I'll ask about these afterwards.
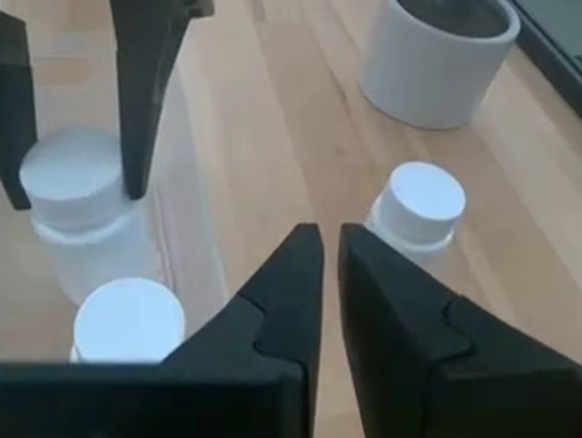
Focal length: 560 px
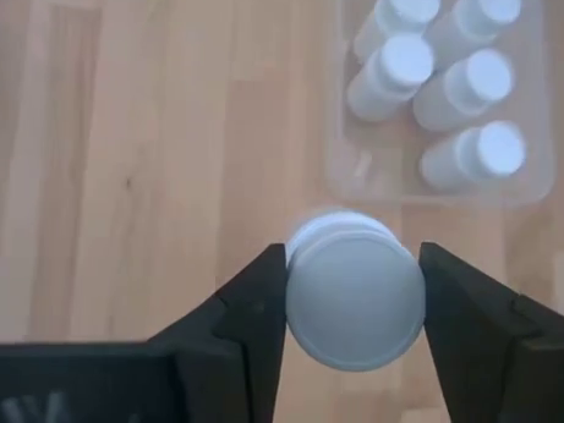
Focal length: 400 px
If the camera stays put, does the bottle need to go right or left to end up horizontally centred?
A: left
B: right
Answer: A
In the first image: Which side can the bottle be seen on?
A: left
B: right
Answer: A
